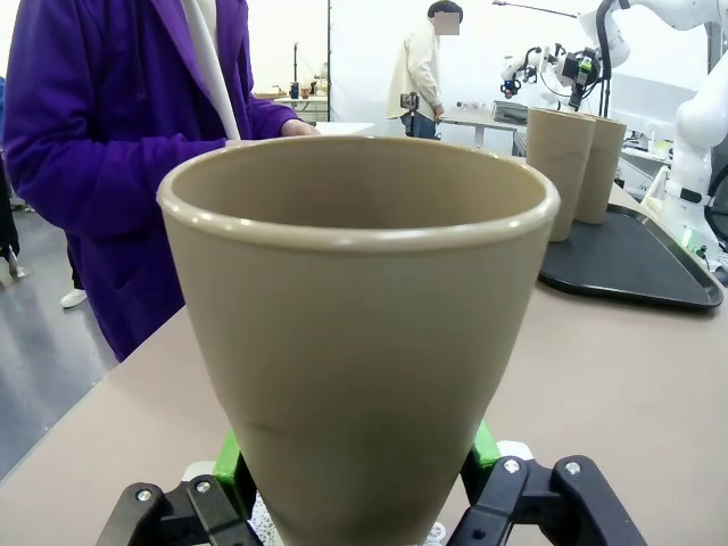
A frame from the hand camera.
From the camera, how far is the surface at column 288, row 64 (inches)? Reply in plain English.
Looking through the camera, the surface at column 288, row 64 is about 150.1 in away.
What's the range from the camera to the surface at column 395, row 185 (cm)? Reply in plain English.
The estimated depth of the surface at column 395, row 185 from the camera is 11.1 cm.
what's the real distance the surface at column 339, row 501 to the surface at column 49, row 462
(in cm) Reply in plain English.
Straight-line distance, the surface at column 339, row 501 to the surface at column 49, row 462: 22.0 cm.
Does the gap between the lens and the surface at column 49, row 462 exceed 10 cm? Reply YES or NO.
YES.
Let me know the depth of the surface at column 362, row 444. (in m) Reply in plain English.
The surface at column 362, row 444 is at a depth of 0.069 m.
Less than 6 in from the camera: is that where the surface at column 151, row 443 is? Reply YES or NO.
NO.
